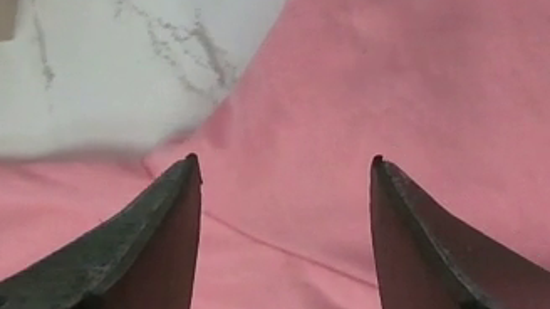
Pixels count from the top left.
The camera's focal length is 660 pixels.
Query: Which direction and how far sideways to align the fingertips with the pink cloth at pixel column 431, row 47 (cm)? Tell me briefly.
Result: Just about 5.2 cm right.
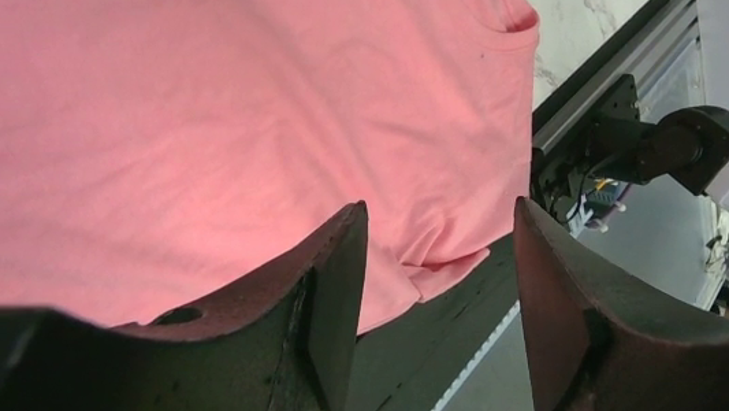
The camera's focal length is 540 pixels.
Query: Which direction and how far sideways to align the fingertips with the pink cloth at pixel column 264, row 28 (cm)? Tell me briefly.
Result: Just about 9.8 cm left.
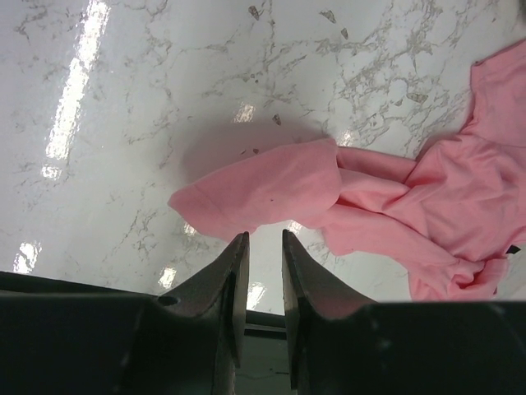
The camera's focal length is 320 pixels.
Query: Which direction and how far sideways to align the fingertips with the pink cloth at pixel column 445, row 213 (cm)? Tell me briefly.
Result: Just about 22.9 cm right.
